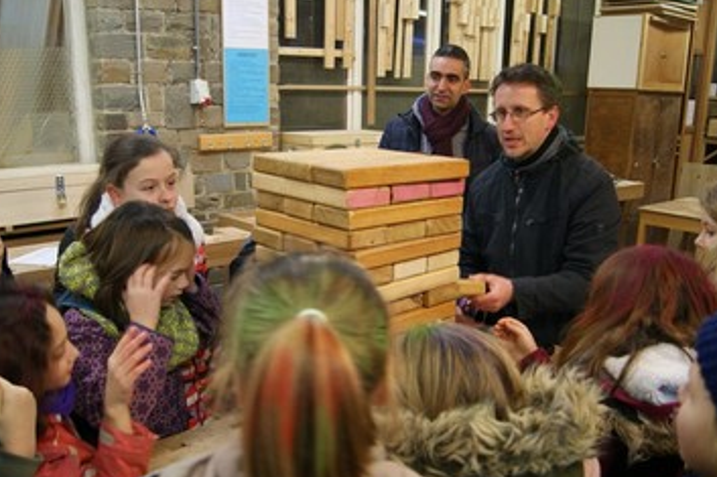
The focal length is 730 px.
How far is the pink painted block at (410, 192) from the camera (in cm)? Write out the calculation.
Edge pixels: (391, 194), (429, 190)
Real size ~ 8.1 cm
Size in the image = sqrt((429 - 391)**2 + (194 - 190)**2) = 38 px
Depth = focal length * real size / size in the image = 730 * 8.1 / 38 = 155.6 cm
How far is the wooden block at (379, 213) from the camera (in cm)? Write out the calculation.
Edge pixels: (314, 219), (462, 210)
Real size ~ 29.9 cm
Size in the image = sqrt((462 - 314)**2 + (219 - 210)**2) = 148 px
Depth = focal length * real size / size in the image = 730 * 29.9 / 148 = 147.5 cm
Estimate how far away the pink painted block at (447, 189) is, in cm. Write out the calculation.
Edge pixels: (429, 190), (465, 186)
Real size ~ 7.8 cm
Size in the image = sqrt((465 - 429)**2 + (190 - 186)**2) = 36 px
Depth = focal length * real size / size in the image = 730 * 7.8 / 36 = 158.2 cm
